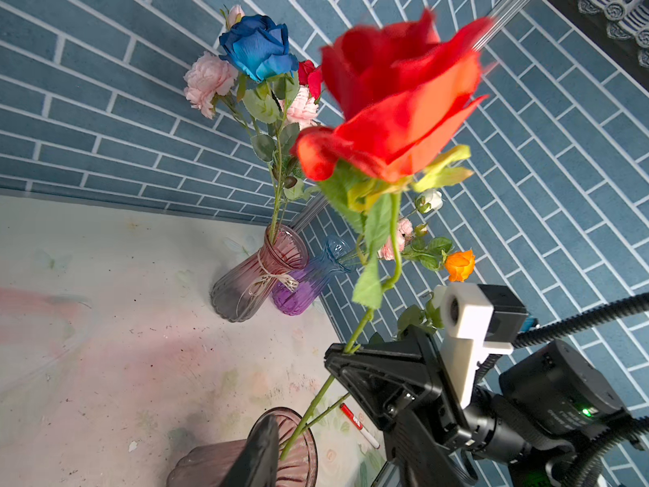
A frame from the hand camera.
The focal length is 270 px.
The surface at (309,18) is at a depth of 484 millimetres.
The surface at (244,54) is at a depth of 281 millimetres.
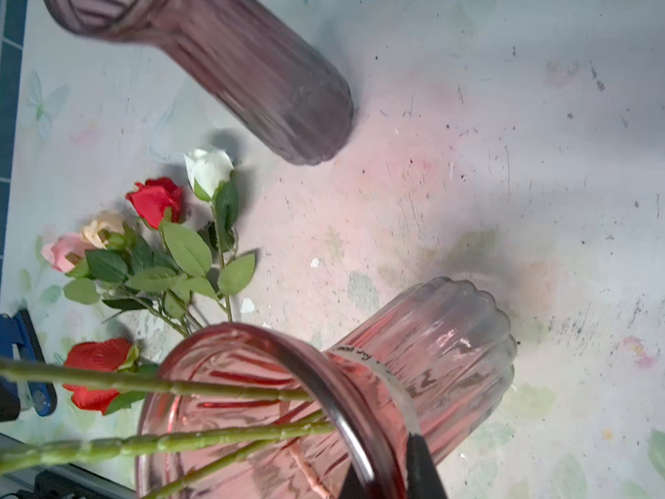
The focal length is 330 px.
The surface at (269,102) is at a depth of 277 millimetres.
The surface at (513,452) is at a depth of 268 millimetres.
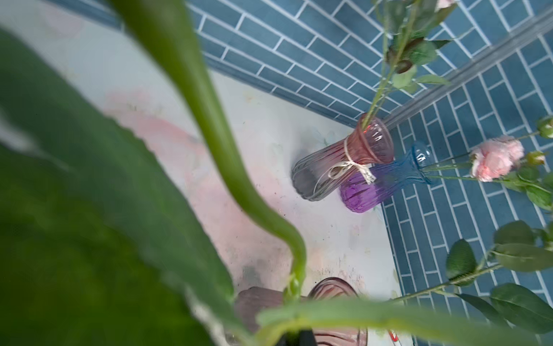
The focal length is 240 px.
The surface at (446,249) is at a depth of 648 millimetres.
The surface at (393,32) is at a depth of 317 millimetres.
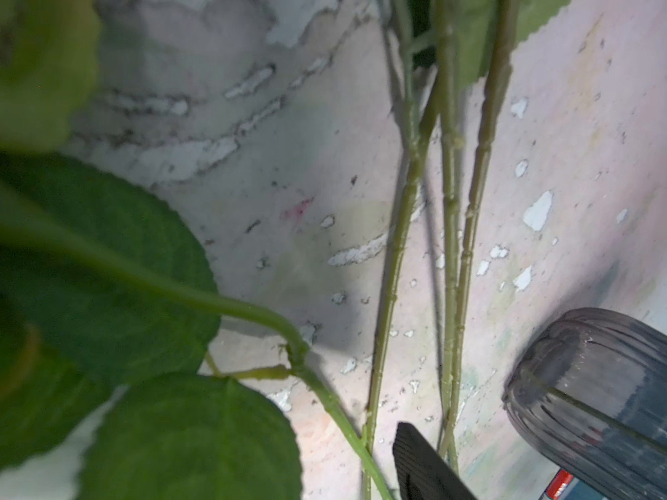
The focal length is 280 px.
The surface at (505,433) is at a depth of 246 millimetres.
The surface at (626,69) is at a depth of 141 millimetres.
